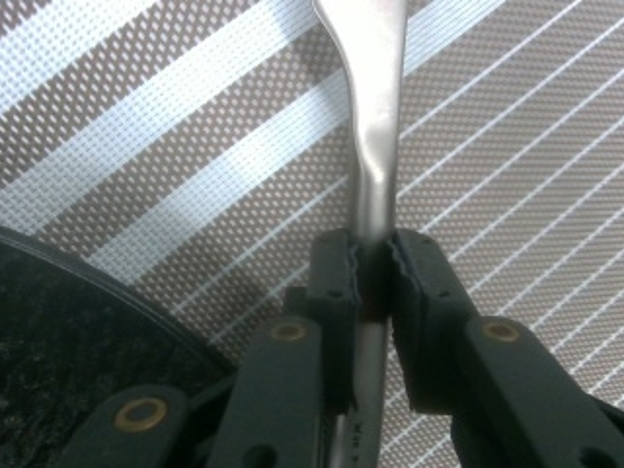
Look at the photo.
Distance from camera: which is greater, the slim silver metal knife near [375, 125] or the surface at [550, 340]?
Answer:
the surface at [550, 340]
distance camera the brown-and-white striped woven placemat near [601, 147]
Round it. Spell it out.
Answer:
twelve centimetres
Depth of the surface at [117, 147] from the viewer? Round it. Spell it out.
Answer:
ten centimetres
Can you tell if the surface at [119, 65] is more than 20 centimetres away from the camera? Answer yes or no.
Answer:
no
